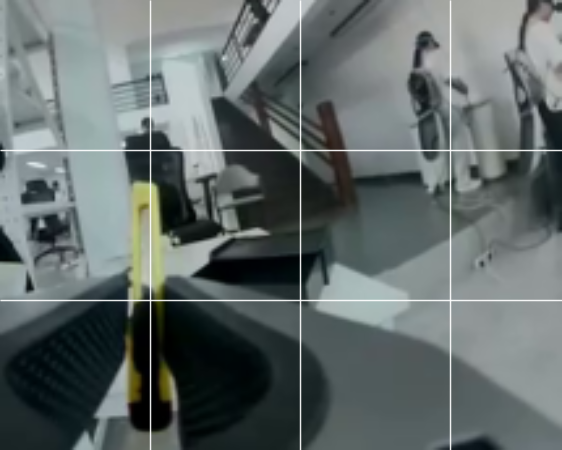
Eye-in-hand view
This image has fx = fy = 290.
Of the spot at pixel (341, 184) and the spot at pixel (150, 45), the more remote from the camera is the spot at pixel (150, 45).
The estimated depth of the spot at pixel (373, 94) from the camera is 13.8 feet.
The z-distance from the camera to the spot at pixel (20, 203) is 1.8 feet.
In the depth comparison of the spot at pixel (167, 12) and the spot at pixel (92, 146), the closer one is the spot at pixel (92, 146).
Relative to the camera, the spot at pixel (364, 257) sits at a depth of 7.1 feet.
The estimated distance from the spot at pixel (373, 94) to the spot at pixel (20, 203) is 15.1 feet.
